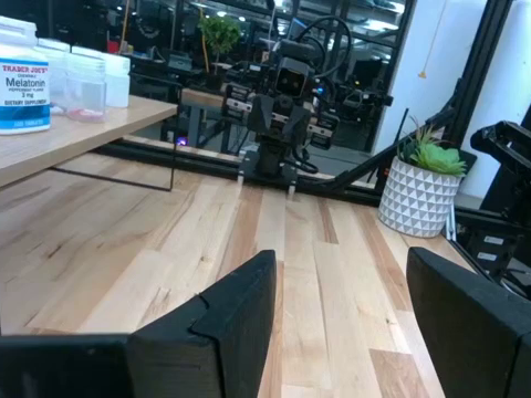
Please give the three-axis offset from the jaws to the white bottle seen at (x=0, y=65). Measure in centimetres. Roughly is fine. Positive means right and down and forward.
-23, -6, 17
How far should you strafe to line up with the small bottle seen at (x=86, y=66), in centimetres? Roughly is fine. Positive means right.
-23
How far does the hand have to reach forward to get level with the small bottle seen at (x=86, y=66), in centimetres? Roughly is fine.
28
